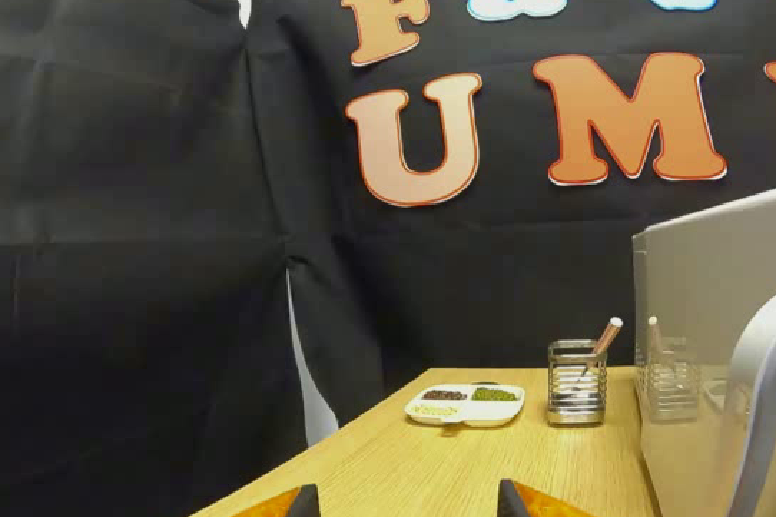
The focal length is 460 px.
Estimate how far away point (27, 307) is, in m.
0.50
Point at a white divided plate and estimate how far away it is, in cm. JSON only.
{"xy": [473, 413], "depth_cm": 58.0}
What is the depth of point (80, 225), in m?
0.59
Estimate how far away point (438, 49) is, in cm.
89.6
